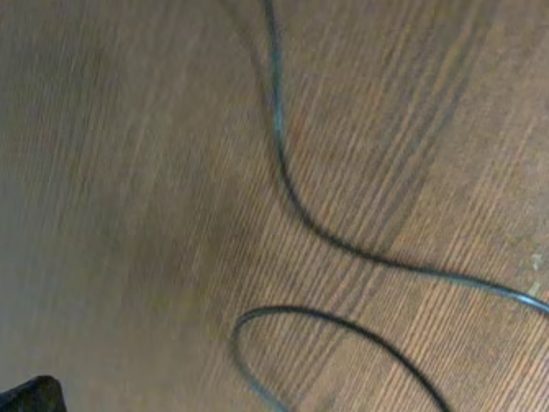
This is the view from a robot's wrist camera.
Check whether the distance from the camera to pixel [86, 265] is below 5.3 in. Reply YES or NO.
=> NO.
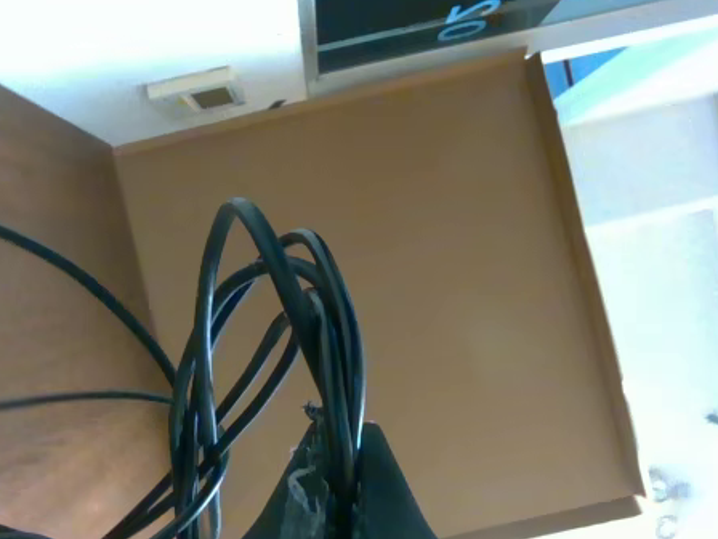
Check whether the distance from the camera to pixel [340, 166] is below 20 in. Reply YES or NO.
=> NO.
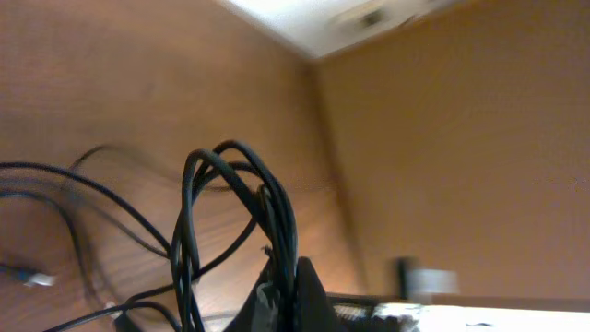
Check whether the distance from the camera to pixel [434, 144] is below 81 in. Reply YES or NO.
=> YES.
